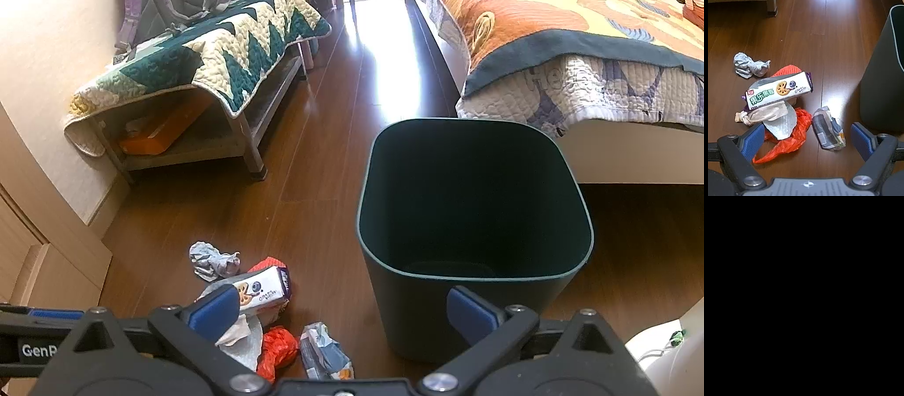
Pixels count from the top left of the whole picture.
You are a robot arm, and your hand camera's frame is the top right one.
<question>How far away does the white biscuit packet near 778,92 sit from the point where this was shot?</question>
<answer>Close to 444mm.</answer>
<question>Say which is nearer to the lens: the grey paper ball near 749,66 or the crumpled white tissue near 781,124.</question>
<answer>The closer one is the crumpled white tissue.</answer>
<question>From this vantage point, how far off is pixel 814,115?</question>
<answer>About 480mm from the camera.</answer>
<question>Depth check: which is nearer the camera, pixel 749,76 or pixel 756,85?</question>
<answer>Pixel 756,85, I think.</answer>
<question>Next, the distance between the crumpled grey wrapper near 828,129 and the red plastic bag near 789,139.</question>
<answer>About 100mm apart.</answer>
